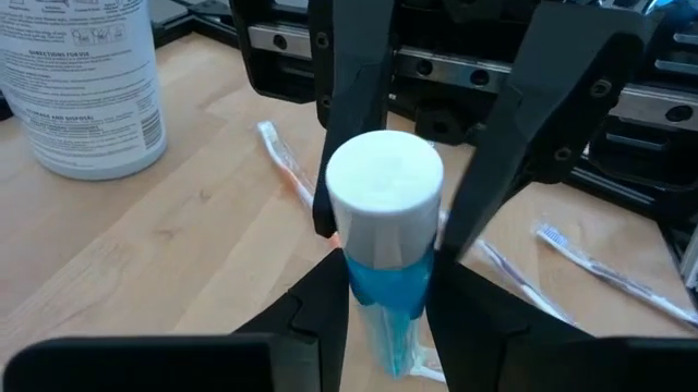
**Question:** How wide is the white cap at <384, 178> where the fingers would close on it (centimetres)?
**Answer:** 2.0 centimetres, roughly.

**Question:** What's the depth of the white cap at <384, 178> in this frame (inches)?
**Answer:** About 2.6 inches.

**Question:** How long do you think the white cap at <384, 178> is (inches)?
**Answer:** 1.1 inches, roughly.

